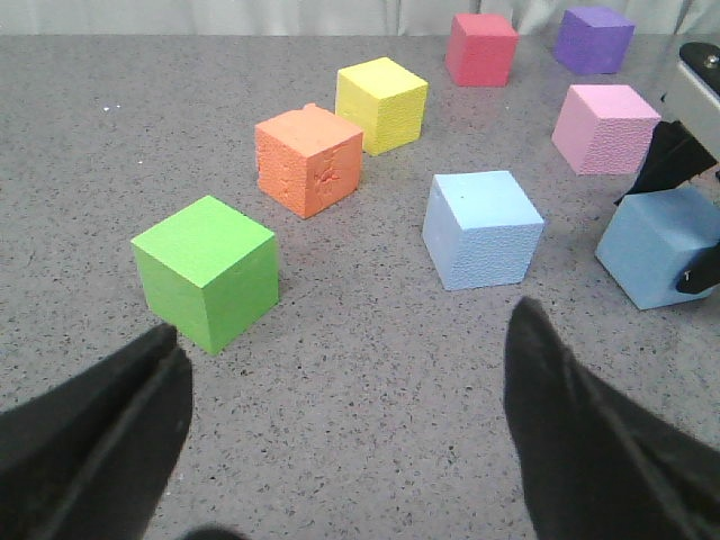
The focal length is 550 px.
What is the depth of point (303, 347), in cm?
35.2
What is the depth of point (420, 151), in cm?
53.1
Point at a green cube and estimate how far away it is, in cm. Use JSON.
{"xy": [206, 259], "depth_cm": 31.7}
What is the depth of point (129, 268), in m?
0.39
